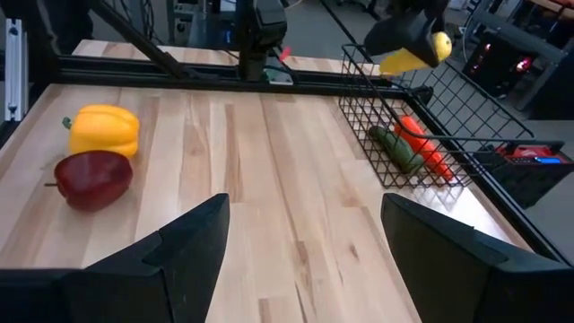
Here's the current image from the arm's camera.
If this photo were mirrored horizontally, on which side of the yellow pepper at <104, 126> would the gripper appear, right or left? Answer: left
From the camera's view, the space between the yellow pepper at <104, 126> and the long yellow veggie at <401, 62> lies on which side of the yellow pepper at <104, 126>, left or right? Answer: right
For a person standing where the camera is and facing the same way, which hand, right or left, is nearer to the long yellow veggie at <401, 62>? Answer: right
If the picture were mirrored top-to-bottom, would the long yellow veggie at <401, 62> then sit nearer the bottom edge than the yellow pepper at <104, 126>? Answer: yes
